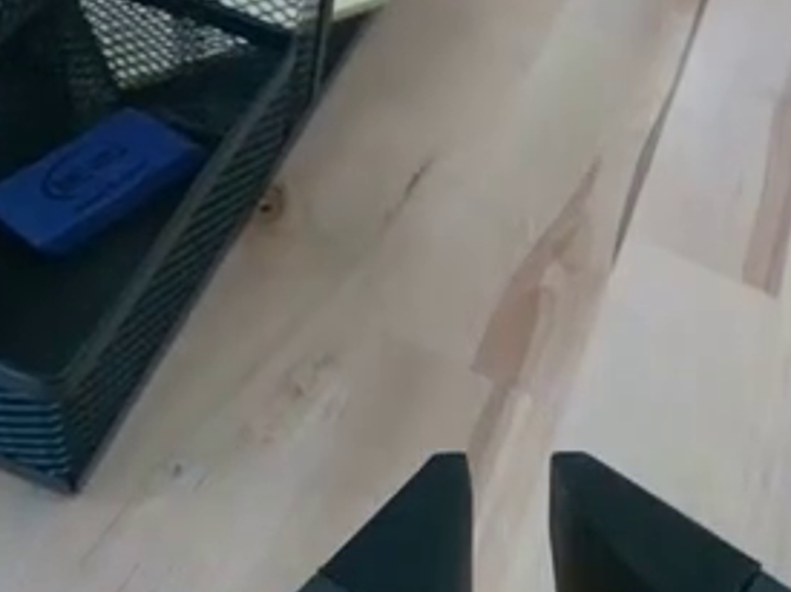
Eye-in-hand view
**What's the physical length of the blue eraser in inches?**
1.8

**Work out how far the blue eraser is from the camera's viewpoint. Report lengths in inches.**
8.2

